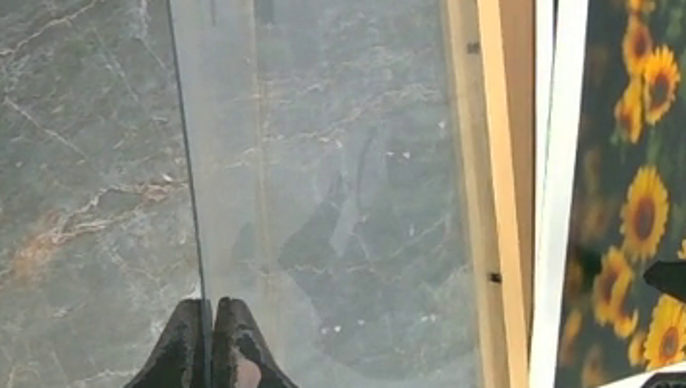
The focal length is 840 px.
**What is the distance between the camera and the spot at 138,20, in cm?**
About 25.3 cm.

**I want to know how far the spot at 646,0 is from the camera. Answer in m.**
About 0.485 m from the camera.

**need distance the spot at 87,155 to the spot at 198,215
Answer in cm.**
About 4.7 cm.

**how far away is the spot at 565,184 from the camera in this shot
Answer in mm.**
Around 438 mm.

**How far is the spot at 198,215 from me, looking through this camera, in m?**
Approximately 0.276 m.

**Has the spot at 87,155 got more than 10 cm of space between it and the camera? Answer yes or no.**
yes

